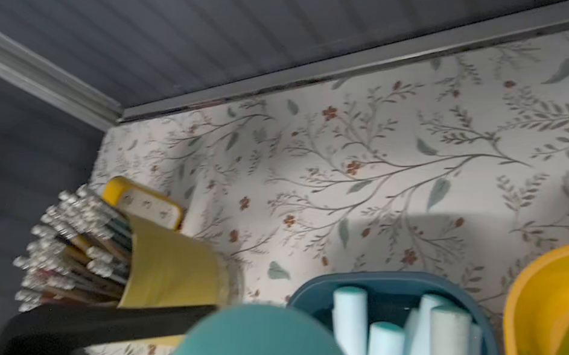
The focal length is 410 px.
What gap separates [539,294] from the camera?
274 millimetres

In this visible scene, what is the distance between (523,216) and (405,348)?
13.7 cm

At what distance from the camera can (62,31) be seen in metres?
0.595

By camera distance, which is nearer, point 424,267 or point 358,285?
point 358,285

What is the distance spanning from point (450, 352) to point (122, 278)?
0.848ft

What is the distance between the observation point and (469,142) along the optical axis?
14.78 inches

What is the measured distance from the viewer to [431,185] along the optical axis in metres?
0.382

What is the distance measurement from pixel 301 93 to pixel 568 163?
0.288m

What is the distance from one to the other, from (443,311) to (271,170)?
26.9 centimetres

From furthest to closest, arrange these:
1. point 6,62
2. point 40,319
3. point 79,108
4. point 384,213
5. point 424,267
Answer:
1. point 79,108
2. point 6,62
3. point 384,213
4. point 424,267
5. point 40,319

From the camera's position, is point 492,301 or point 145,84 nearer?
point 492,301

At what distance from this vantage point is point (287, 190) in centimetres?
47.4

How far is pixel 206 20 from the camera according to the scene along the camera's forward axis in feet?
1.725

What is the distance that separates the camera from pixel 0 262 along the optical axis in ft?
2.060

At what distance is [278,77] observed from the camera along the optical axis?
1.876ft

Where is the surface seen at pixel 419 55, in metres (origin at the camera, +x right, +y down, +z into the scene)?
(0.146, -0.125, 0.454)

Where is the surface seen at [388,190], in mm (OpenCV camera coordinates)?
(100, 11, 404)

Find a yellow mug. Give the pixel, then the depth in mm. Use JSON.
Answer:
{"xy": [167, 264], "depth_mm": 369}
